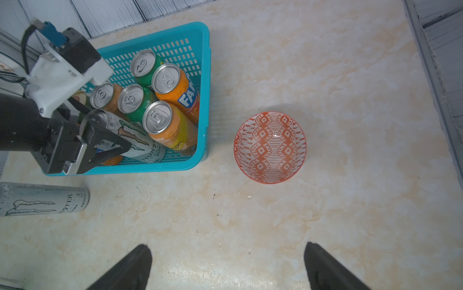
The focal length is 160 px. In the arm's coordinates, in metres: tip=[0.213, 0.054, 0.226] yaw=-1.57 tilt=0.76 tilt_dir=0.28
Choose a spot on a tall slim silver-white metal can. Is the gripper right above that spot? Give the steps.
Tall slim silver-white metal can: pixel (132, 136)
Going straight down, the gripper lands at: (259, 215)
Offset right in the image ≈ -0.199 m
Offset up in the image ≈ 0.120 m
Image right, in the arm's axes = (cos(yaw), sin(yaw)) = (cos(-1.57), sin(-1.57)) = (0.001, -1.000)
Image up, in the arm's axes = (-sin(yaw), cos(yaw)) = (1.000, 0.001)
Move = offset right × image right + offset up × image up = -0.199 × (0.001, -1.000) + 0.120 × (1.000, 0.001) = (0.120, 0.199) m
New position = tip + move = (0.213, 0.054) + (0.120, 0.199) = (0.333, 0.253) m
Distance to move = √(0.120² + 0.199²) = 0.232 m
Lined up (within 0.02 m)? 0.232 ≥ 0.02, so no
